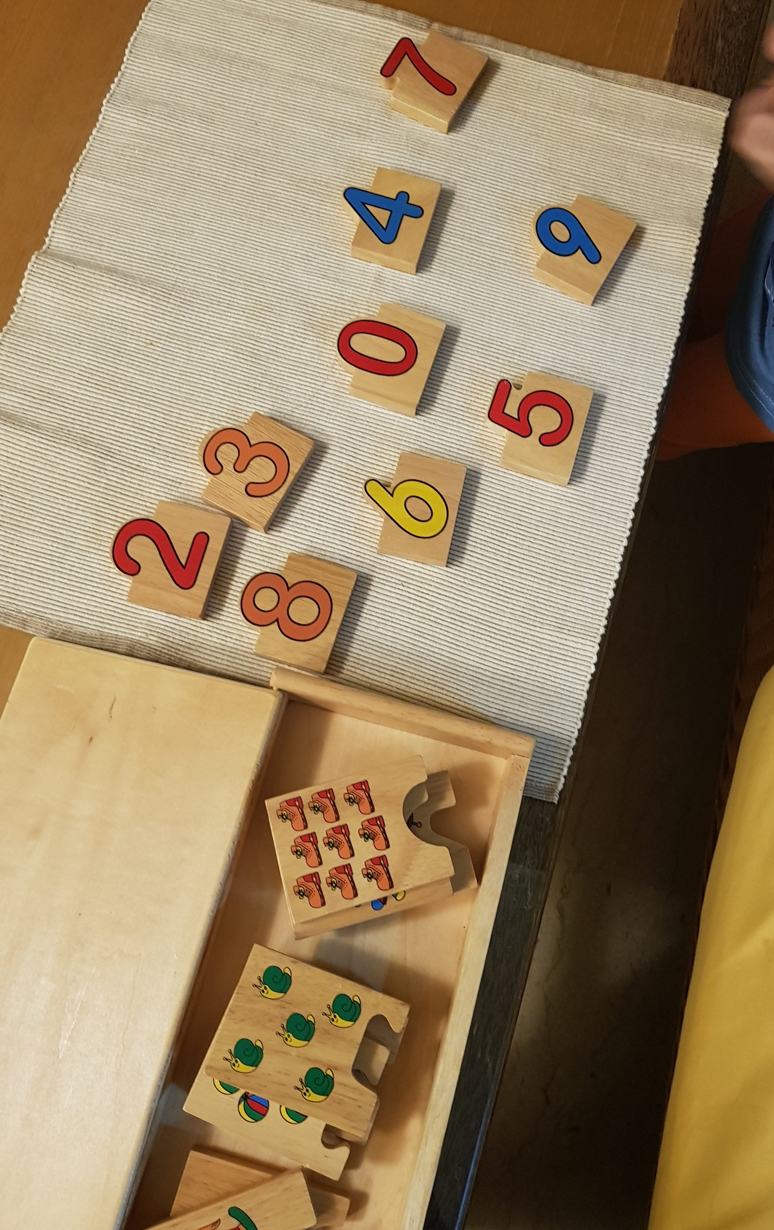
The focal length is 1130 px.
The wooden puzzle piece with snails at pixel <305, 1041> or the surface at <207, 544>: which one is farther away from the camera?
The surface at <207, 544>
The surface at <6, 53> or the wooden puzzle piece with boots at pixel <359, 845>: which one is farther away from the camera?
The surface at <6, 53>
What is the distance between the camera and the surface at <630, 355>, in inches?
26.7 inches
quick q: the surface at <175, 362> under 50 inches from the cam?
Yep
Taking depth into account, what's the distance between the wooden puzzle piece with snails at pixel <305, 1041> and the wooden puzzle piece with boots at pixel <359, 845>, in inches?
3.7 inches
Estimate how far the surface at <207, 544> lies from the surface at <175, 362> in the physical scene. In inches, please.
4.7 inches
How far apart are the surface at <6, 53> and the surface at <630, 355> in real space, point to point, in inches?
17.7 inches
